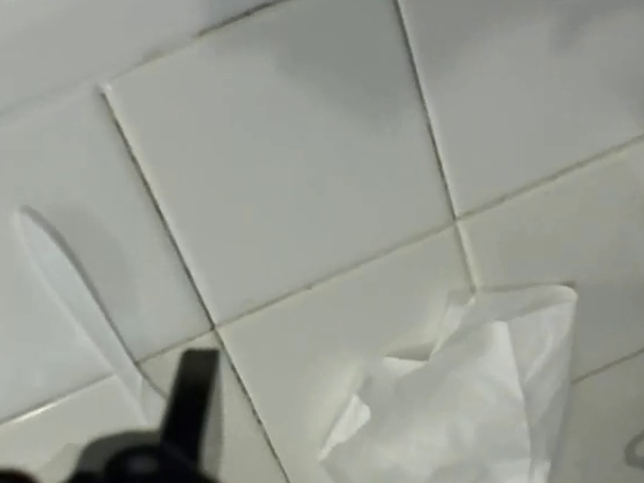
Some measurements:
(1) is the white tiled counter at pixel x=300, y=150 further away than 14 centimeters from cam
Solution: Yes.
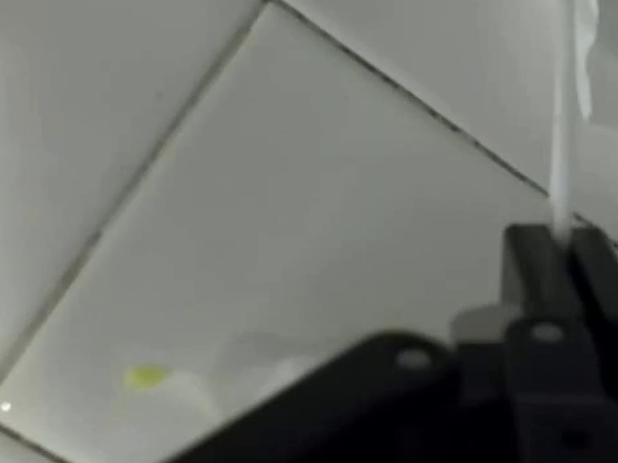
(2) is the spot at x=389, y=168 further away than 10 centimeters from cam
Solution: Yes.
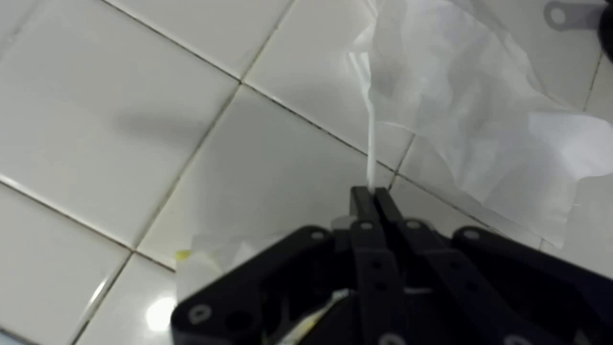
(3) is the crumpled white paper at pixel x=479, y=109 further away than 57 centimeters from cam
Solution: No.
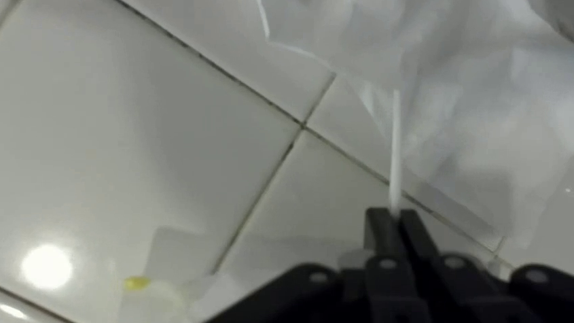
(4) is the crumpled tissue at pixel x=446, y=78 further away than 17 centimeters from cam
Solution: Yes.
